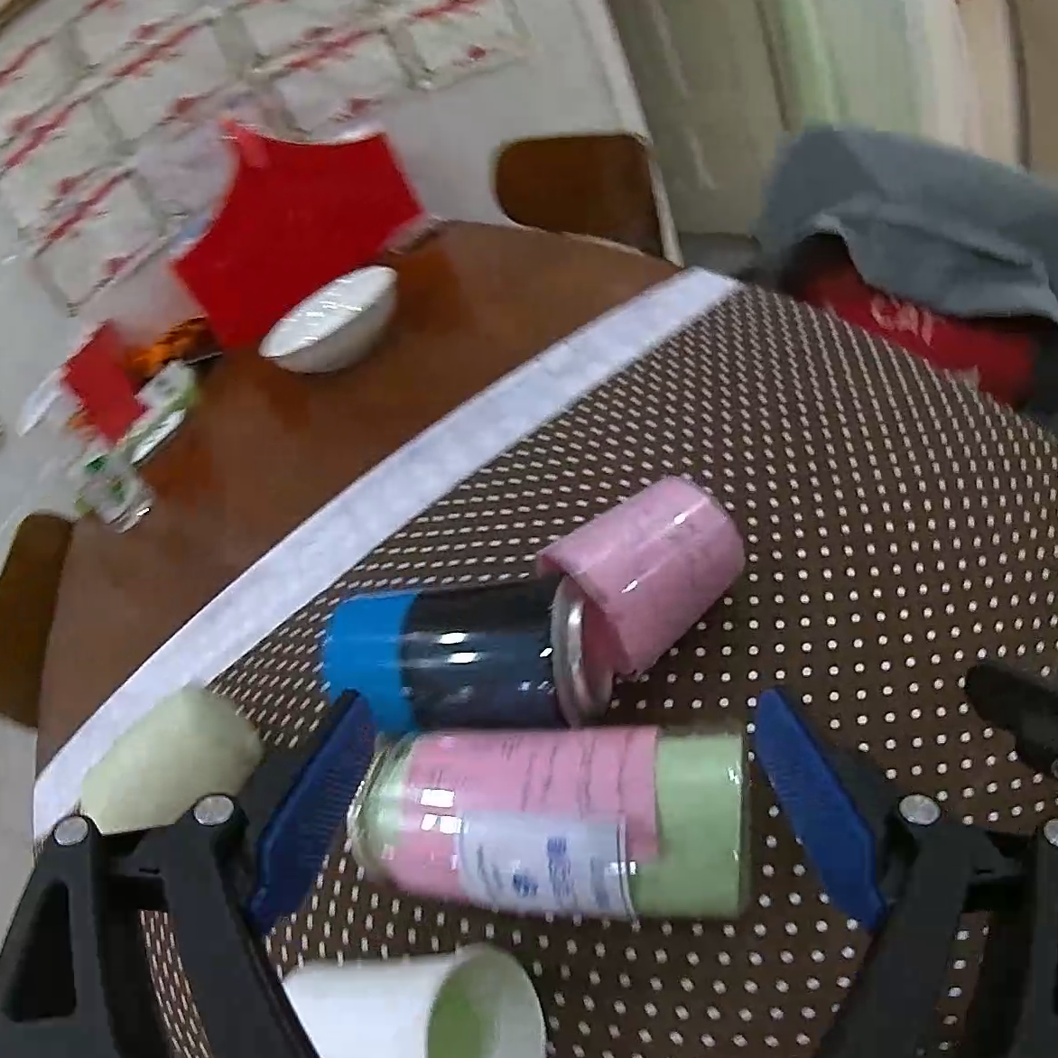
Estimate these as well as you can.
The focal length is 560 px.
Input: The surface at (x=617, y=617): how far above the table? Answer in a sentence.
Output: It's 0.048 m up.
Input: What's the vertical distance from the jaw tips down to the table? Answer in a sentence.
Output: The drop is 0.109 m.
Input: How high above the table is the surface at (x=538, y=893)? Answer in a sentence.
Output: It's 0.052 m up.
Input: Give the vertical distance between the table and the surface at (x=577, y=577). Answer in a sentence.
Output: It's 0.061 m up.
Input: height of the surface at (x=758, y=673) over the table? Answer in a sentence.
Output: It's 0.000 m up.
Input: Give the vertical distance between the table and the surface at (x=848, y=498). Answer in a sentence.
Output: Its height is 0.000 m.
